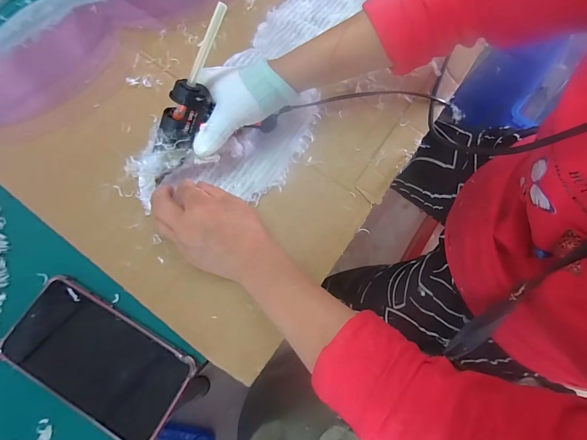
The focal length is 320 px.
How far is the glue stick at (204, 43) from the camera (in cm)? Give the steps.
Edges: (224, 2), (189, 85)
Physical span ~ 7.4 cm
Span in the image = sqrt((224 - 189)**2 + (85 - 2)**2) = 90 px
Depth = focal length * physical span / span in the image = 320 * 7.4 / 90 = 26.3 cm
